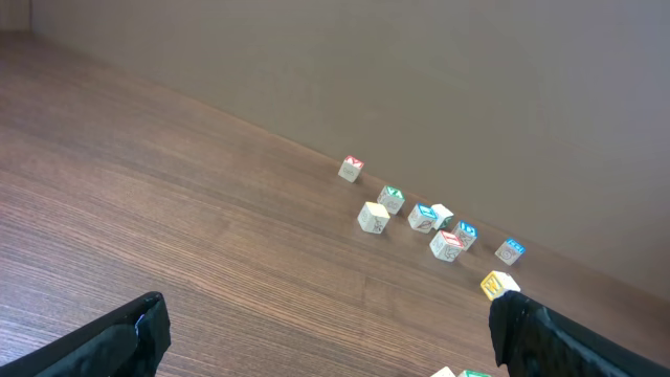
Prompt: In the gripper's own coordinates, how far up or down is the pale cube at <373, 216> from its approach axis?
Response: 0.163 m down.

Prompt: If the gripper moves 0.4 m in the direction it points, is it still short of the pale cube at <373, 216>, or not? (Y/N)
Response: N.

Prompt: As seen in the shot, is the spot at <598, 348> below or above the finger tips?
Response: Below.

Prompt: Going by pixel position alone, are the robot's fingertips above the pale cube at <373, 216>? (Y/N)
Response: N.

